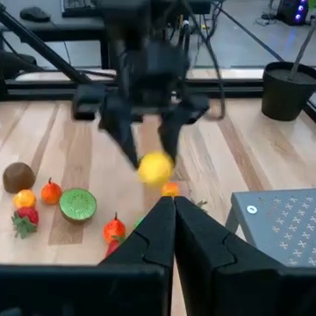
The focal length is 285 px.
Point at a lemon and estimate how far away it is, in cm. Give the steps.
Pixel: (155, 169)
Opposite edges: (152, 186), (158, 151)
Apparent size = √((158 − 152)² + (186 − 151)²) = 36 px
Real size ≈ 4.1 cm
Distance from the camera = focal length × real size ÷ apparent size = 285 × 4.1 ÷ 36 = 32.5 cm
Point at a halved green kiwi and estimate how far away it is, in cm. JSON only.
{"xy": [76, 204], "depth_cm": 39.5}
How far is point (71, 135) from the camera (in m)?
0.58
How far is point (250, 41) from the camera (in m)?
3.91
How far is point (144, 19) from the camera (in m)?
0.33
